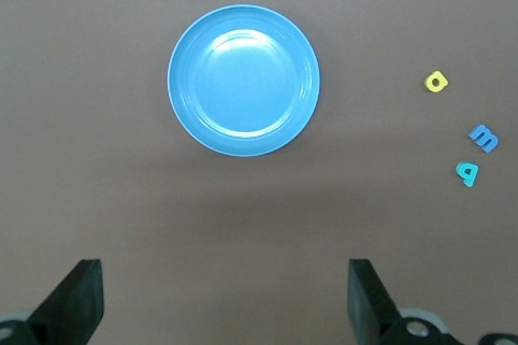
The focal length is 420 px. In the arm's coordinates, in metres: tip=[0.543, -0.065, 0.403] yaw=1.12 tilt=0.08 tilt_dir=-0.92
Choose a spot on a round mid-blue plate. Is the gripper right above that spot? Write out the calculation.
Round mid-blue plate: at (243, 69)
Where the gripper would land: (255, 109)
Gap right in the picture ≈ -0.016 m
Gap up in the picture ≈ 0.054 m
Picture right, in the arm's axes = (cos(yaw), sin(yaw)) = (cos(1.12), sin(1.12)) = (0.436, 0.900)
Picture up, in the arm's axes = (-sin(yaw), cos(yaw)) = (-0.900, 0.436)
Move = gap right · picture right + gap up · picture up = -0.016 · (0.436, 0.900) + 0.054 · (-0.900, 0.436) = (-0.056, 0.009) m
Target = tip + move = (0.543, -0.065) + (-0.056, 0.009) = (0.487, -0.056) m
Distance to move = √((-0.056)² + 0.009²) = 0.057 m
Lined up (within 0.02 m)? 0.057 ≥ 0.02, so no
